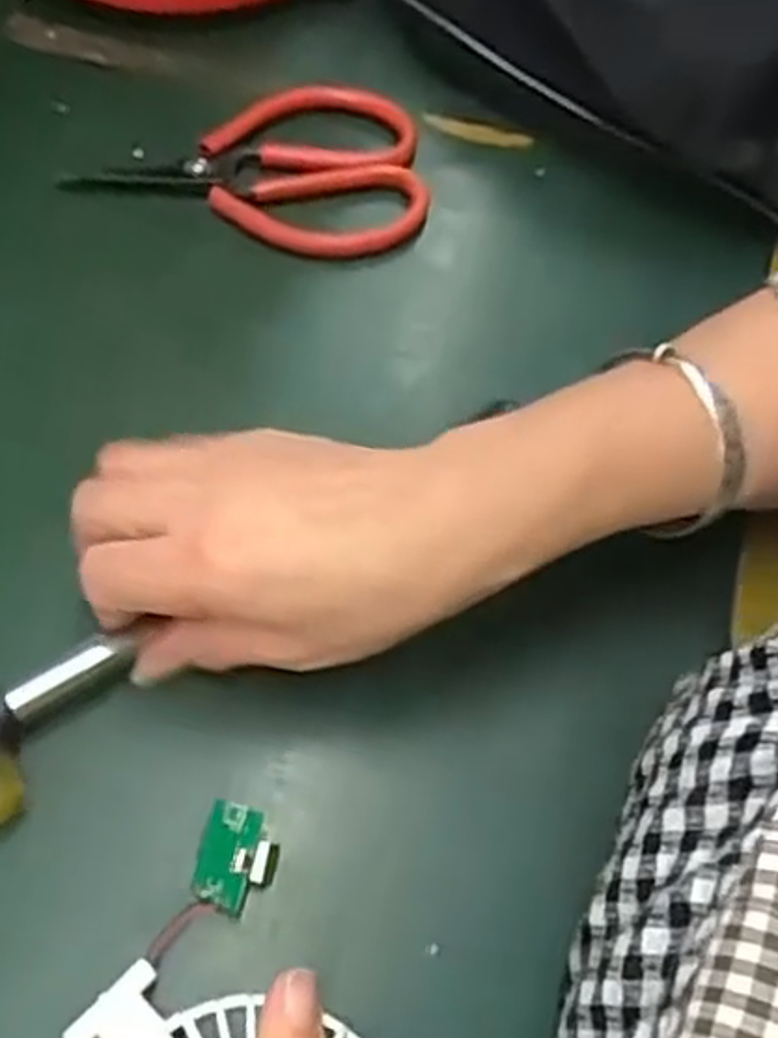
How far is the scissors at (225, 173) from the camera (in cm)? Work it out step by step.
Edge pixels: (62, 182), (425, 182)
Physical span parallel to the image plane ≈ 15.7 cm
Span in pixels = 425 - 62 = 363 px
Focal length ≈ 1080 px
Depth = focal length * physical span / span in pixels = 1080 * 15.7 / 363 = 46.7 cm
